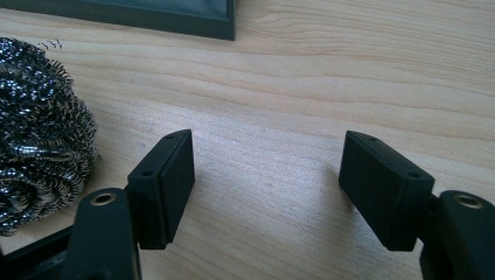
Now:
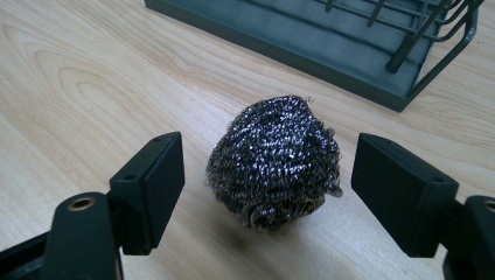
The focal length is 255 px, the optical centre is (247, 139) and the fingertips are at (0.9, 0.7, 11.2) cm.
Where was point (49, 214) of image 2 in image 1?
out of view
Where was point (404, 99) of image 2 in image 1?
[226, 21]
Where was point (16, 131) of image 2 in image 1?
out of view
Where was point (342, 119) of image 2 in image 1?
[161, 66]
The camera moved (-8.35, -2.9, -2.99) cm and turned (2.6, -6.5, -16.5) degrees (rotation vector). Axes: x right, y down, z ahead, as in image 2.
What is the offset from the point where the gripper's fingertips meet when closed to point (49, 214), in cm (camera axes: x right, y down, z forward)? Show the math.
Match in image 1: out of view, so can't triangulate
Depth ≈ 13.1 cm
Right of the camera = (x − centre x) × depth / focal length = (49 − 247) × 13.1 / 255 = -10.2 cm
Down from the camera = (y − centre y) × depth / focal length = (214 − 139) × 13.1 / 255 = 3.9 cm
From the fingertips = (right, down, depth) − fingertips = (-10.2, 3.9, 13.1) − (0.9, 0.7, 11.2) = (-11.1, 3.2, 1.9) cm
Would the fingertips close on that exact spot? no
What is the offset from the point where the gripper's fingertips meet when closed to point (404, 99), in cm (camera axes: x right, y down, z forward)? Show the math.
Match in image 1: (226, 21)
Lens distortion: small
With the camera's turn undone = (226, 21) rotated by (-2.6, 6.5, 16.5) degrees = (287, 37)
Shift in x = 287 − 404 = -117 px
Pixels from centre = 287 − 247 = 40 px
Depth = (focal length × move right − pixels from centre × move ahead) / shift = (255 × (-8.35) − 40 × (-2.99)) / (-117) = (-2129.25 − (-119.6)) / (-117) = -2009.65 / (-117) = 17.2 cm
Right of the camera = (x − centre x) × depth / focal length = (404 − 247) × 17.2 / 255 = 10.6 cm
Down from the camera = (y − centre y) × depth / focal length = (99 − 139) × 17.2 / 255 = -2.7 cm
From the fingertips = (right, down, depth) − fingertips = (10.6, -2.7, 17.2) − (0.9, 0.7, 11.2) = (9.7, -3.4, 6.0) cm
Would the fingertips close on that exact spot? no
